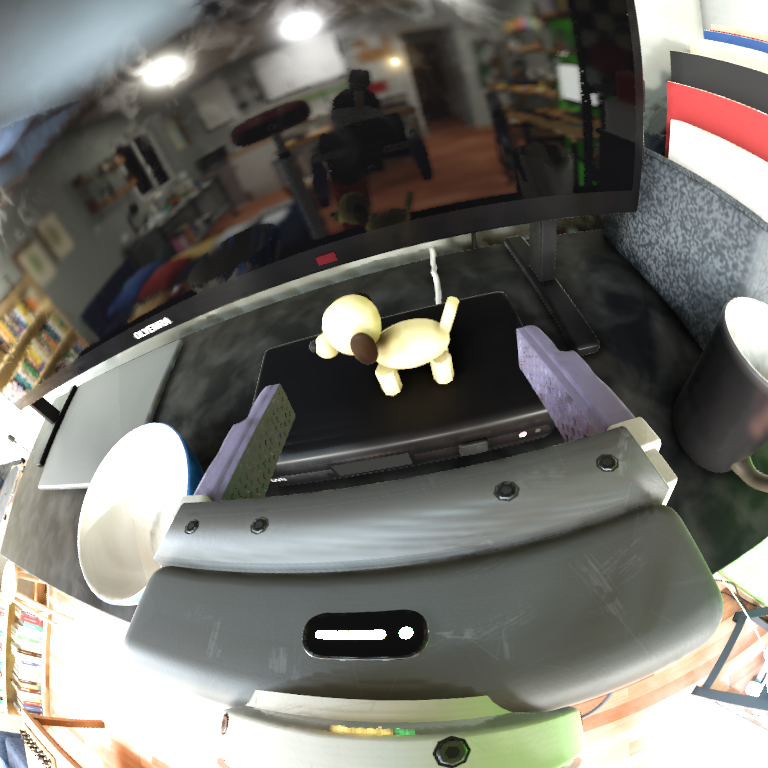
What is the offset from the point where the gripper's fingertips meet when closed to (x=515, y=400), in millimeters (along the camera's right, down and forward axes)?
(71, 14, 36)

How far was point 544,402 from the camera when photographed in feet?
0.39

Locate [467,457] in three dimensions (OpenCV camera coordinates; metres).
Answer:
(0.057, 0.050, 0.221)

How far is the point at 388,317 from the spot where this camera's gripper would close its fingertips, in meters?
0.12

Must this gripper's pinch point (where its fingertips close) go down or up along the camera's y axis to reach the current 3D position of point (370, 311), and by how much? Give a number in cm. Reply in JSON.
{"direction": "up", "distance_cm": 3.4}

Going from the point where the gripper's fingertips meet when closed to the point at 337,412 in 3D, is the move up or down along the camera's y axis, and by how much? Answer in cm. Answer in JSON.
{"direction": "down", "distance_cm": 2.3}

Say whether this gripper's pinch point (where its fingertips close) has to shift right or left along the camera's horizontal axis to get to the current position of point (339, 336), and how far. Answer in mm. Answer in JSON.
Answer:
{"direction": "left", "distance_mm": 30}

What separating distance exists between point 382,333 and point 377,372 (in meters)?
0.02

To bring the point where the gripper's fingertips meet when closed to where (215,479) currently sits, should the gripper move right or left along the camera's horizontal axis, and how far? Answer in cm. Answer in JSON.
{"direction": "left", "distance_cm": 6.4}

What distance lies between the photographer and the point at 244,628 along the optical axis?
0.139 ft

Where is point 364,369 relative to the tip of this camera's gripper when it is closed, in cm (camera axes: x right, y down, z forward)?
(-2.0, -0.6, 8.3)

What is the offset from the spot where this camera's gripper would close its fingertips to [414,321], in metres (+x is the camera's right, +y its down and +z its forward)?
(0.011, -0.032, 0.042)

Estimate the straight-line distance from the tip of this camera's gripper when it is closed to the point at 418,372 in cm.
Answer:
7.1

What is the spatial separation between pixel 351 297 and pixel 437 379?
7.3 centimetres

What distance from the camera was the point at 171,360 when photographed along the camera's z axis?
1.298 feet

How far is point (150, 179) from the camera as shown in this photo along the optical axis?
176 millimetres

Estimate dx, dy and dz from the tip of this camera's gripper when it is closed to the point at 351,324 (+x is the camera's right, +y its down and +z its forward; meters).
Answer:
(-0.023, -0.026, 0.019)

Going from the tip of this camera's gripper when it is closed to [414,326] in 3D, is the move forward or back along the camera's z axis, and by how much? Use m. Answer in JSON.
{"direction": "forward", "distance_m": 0.038}

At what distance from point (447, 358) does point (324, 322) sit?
0.242ft

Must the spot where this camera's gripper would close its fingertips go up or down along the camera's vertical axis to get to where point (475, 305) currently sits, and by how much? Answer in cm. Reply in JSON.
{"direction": "up", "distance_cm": 5.6}
